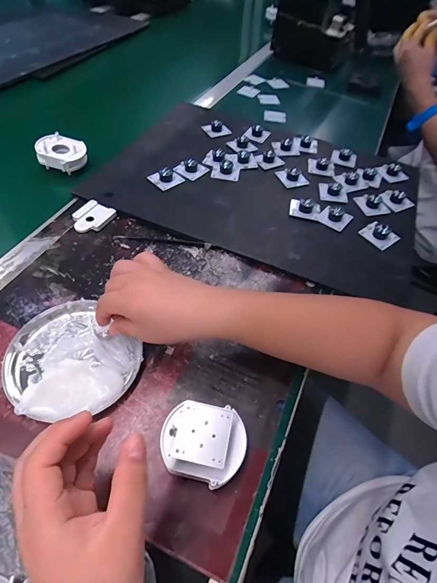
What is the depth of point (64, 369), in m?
0.32
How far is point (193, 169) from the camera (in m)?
0.54
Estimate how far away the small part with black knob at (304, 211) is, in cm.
50.5
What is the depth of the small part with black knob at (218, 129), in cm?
63.7
